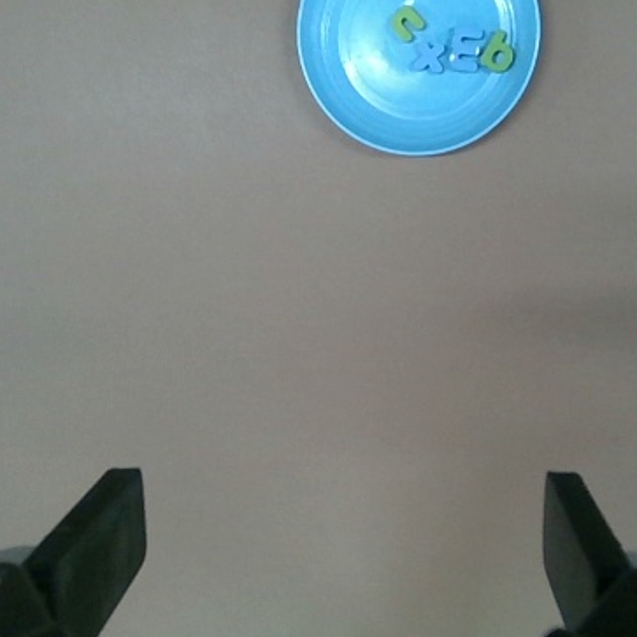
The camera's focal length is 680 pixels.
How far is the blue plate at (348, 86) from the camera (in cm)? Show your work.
Real size ≈ 20.1 cm
Opposite edges: (297, 29), (541, 29)
Size in the image = 541 - 297 = 244 px
Distance = focal length * real size / size in the image = 680 * 20.1 / 244 = 56.0 cm
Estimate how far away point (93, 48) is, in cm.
60.2
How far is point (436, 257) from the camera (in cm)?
61.0
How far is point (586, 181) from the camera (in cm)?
59.0
